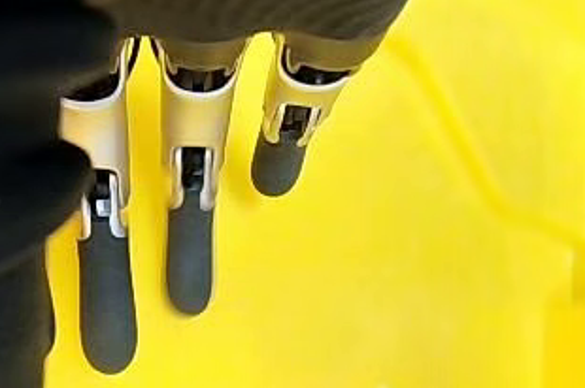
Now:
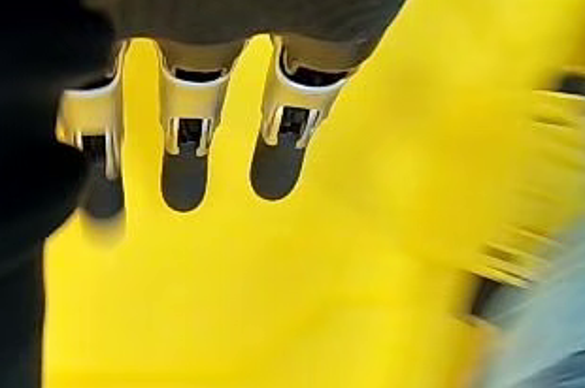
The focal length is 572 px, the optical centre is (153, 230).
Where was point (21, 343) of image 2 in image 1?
on the gripper
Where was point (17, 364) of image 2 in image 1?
on the gripper
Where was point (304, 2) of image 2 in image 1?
on the gripper
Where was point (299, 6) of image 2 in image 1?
on the gripper
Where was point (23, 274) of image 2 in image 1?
on the gripper
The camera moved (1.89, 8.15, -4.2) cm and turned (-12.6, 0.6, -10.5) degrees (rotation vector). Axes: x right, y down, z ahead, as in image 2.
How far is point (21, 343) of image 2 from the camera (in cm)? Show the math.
Match in image 1: it moves with the camera, so can't triangulate
Depth ≈ 7.7 cm
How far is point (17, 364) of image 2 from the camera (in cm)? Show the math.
Match in image 1: it moves with the camera, so can't triangulate
Depth ≈ 7.8 cm
